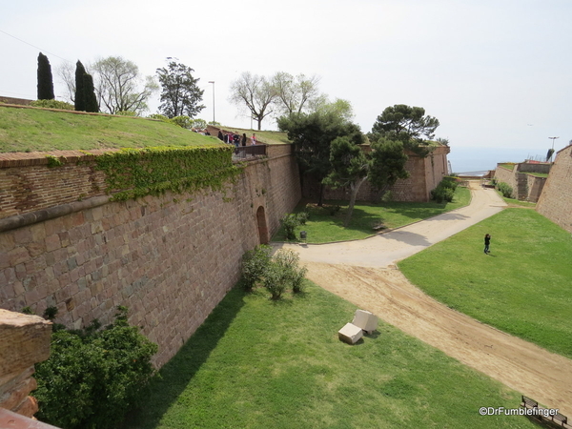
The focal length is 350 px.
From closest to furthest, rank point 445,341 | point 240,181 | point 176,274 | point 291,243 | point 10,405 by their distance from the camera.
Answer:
point 10,405 → point 176,274 → point 445,341 → point 240,181 → point 291,243

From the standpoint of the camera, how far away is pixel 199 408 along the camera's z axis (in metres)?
6.17

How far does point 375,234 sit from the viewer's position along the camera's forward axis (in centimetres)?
2073

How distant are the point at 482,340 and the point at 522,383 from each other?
1.81 meters

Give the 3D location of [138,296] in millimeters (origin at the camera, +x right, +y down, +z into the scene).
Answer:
(-2906, 1608, 6844)

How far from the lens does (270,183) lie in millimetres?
19438

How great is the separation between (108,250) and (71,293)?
41.2 inches

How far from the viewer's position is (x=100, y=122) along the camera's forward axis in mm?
9820

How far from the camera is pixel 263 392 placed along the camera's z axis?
22.5 feet

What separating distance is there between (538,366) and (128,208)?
10998mm

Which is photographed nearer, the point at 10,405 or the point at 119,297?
the point at 10,405

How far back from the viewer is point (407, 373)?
27.1 feet

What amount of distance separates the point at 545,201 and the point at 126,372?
96.5 feet

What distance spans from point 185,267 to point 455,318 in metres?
8.84

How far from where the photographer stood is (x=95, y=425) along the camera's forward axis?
4605 mm

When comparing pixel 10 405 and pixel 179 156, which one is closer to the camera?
pixel 10 405

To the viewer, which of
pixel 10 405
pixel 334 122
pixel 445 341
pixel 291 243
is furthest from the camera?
pixel 334 122

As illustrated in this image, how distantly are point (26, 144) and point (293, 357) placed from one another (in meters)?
6.80

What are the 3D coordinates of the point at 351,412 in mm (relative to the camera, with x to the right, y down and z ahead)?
(1263, 3827, 6711)

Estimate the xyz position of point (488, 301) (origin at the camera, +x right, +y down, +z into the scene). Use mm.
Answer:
(7208, 3104, 12344)

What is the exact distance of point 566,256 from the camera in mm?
16672

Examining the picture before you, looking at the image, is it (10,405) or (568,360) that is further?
(568,360)

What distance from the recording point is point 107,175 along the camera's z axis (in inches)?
253
